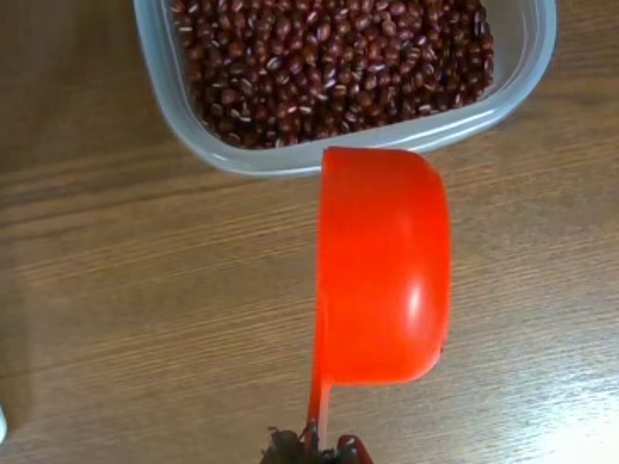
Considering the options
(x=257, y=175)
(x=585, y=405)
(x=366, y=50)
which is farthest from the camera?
(x=585, y=405)

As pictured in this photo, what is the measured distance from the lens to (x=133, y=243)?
29.3cm

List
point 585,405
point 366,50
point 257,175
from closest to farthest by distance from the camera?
point 257,175 < point 366,50 < point 585,405

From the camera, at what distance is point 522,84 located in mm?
218

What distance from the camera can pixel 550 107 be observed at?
290mm

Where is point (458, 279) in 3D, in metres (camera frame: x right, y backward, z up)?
(0.079, -0.289, -0.025)

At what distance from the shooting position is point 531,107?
29.0cm

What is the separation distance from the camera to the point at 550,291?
0.946 ft

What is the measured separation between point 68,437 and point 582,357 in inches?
10.94

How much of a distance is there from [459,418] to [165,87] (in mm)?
218

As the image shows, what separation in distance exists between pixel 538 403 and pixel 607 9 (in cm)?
21.3

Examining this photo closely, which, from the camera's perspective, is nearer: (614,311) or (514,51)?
(514,51)

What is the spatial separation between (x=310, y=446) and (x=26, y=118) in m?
0.27

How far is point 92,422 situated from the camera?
29.2cm

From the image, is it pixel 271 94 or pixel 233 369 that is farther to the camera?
pixel 233 369

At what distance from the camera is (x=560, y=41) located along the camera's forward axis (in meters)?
0.29

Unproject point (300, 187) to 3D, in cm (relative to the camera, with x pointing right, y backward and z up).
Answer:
(-0.5, -29.1, 2.3)

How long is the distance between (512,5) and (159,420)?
0.26 m

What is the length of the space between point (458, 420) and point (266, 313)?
0.12 m

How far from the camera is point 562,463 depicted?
0.941 ft

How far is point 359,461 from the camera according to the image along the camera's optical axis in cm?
7.8

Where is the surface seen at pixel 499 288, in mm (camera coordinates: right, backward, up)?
(101, -289, -30)
